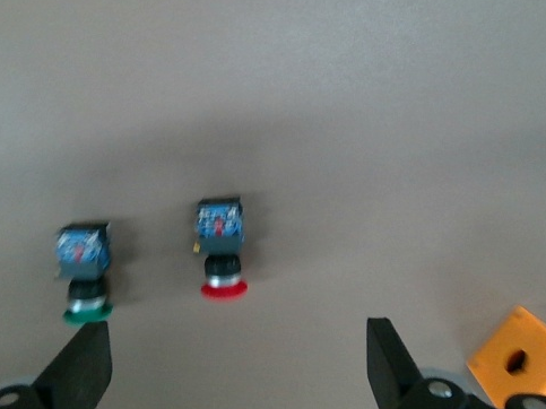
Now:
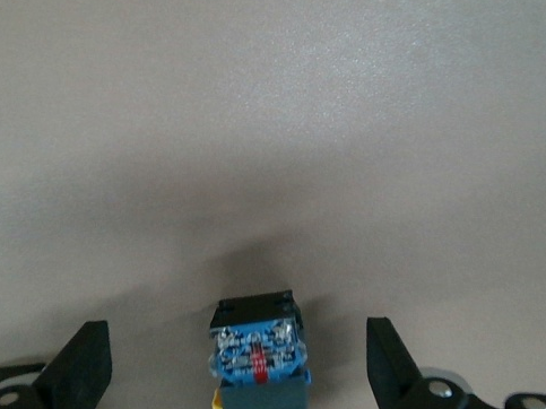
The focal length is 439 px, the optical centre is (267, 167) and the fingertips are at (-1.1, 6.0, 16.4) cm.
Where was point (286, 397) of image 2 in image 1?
[230, 244]
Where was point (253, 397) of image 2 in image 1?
[214, 243]
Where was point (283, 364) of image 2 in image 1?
[229, 228]
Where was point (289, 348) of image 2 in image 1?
[233, 221]
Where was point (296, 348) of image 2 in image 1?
[236, 221]
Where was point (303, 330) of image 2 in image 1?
[244, 214]
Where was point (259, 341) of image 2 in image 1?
[219, 216]
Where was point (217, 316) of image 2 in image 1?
[200, 202]
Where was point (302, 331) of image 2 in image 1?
[241, 213]
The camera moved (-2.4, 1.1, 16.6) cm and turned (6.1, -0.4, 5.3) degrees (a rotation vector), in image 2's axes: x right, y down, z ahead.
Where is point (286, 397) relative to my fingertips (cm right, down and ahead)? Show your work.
Match in image 1: (230, 244)
Lens distortion: small
With the camera's turn undone = (230, 244) rotated by (-6.1, 0.4, -5.3) degrees = (242, 296)
Parallax in y = 296 - 397 = -101 px
Pixels from centre = 296 - 167 = 129 px
Depth = (focal length * move down - pixels from centre * move ahead) / parallax = (439 * 1.1 - 129 * 16.6) / (-101) = (482.9 - 2141.4) / (-101) = -1658.5 / (-101) = 16.4 cm
Right of the camera = (x - centre x) * depth / focal length = (286 - 267) * 16.4 / 439 = 0.7 cm
Down from the camera = (y - centre y) * depth / focal length = (397 - 167) * 16.4 / 439 = 8.6 cm
Offset = (right, down, depth) - fingertips = (0.7, 8.6, 16.4) - (-1.1, 6.0, 16.4) = (1.8, 2.6, 0.0) cm
Would the fingertips close on that exact spot? no
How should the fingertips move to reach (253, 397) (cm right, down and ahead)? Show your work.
Match in image 1: (214, 243)
Lens distortion: small
With the camera's turn undone = (214, 243) rotated by (-6.1, 0.4, -5.3) degrees = (225, 297)
Parallax in y = 297 - 397 = -100 px
Pixels from centre = 297 - 167 = 130 px
Depth = (focal length * move down - pixels from centre * move ahead) / parallax = (439 * 1.1 - 130 * 16.6) / (-100) = (482.9 - 2158) / (-100) = -1675.1 / (-100) = 16.8 cm
Right of the camera = (x - centre x) * depth / focal length = (253 - 267) * 16.8 / 439 = -0.5 cm
Down from the camera = (y - centre y) * depth / focal length = (397 - 167) * 16.8 / 439 = 8.8 cm
Offset = (right, down, depth) - fingertips = (-0.5, 8.8, 16.8) - (-1.1, 6.0, 16.4) = (0.6, 2.8, 0.4) cm
Would the fingertips close on that exact spot? no
